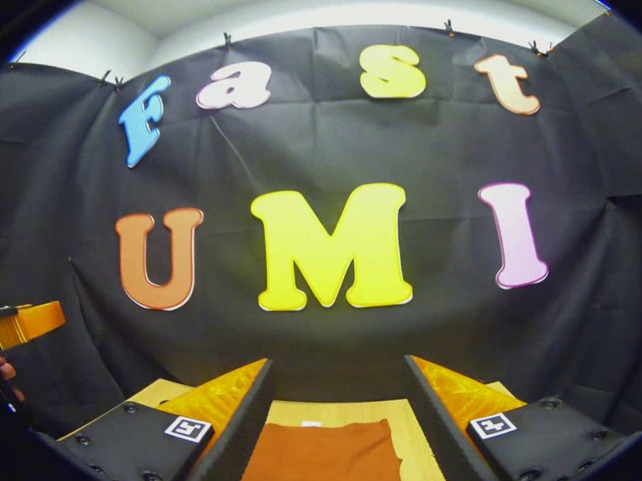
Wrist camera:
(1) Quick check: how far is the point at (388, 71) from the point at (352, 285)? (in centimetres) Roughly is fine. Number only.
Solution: 65
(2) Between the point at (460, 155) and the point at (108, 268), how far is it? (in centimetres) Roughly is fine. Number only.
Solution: 96
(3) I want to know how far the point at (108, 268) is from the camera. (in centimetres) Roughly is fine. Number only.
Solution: 55
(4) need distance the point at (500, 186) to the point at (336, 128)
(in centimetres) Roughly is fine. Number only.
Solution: 43
